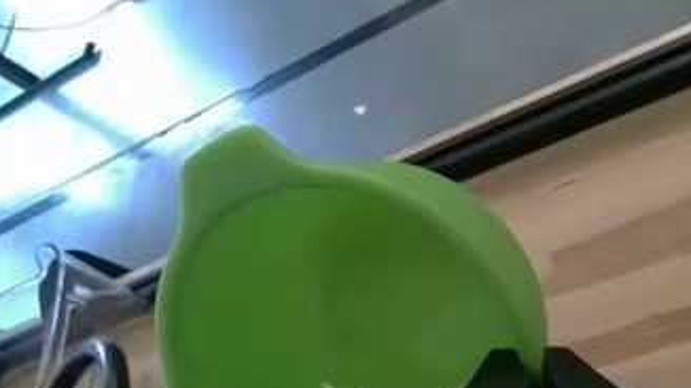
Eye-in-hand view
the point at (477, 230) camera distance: 109mm
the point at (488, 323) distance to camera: 118mm
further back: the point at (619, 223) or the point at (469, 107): the point at (469, 107)
